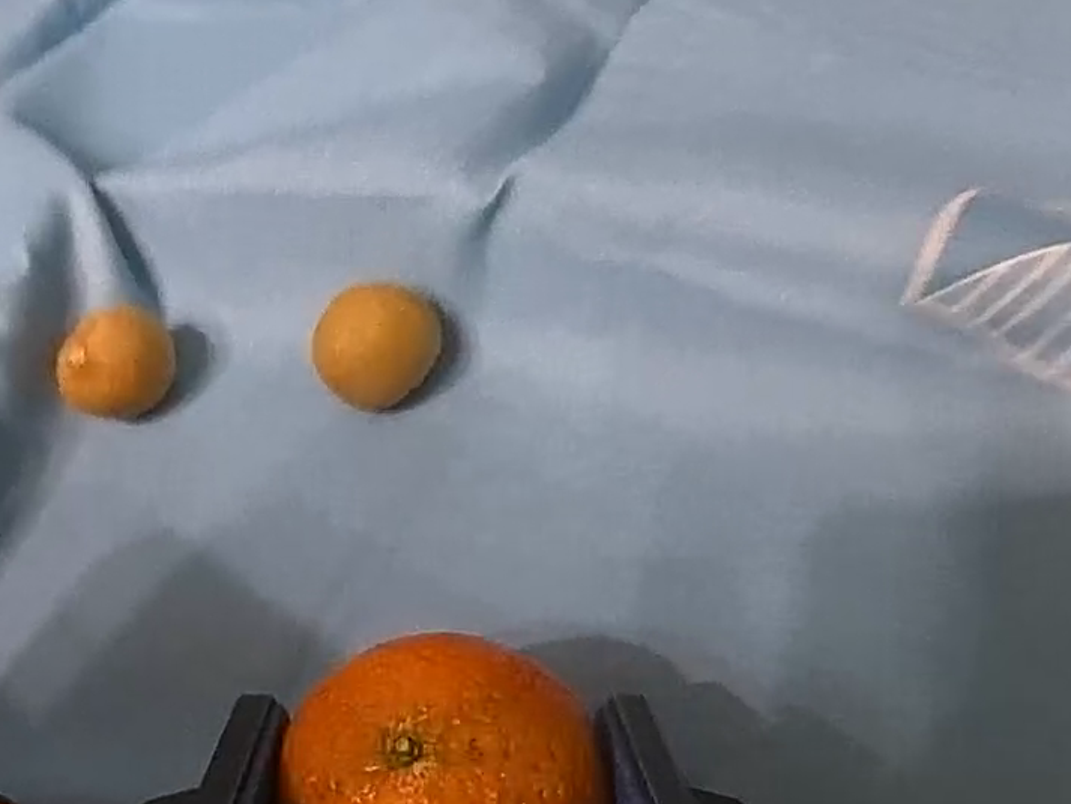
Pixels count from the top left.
Range to the blue cloth seen at 977,266? [inches] -> 5.7
Compared to 0.6 inches, is the yellowish fruit seen at 376,335 wider? -> Yes
distance from the big orange seen at 443,782 to the yellowish fruit seen at 376,335? [inches] -> 4.1
What is the distance between the camera and the yellowish fruit seen at 376,335? [inches] -> 7.0
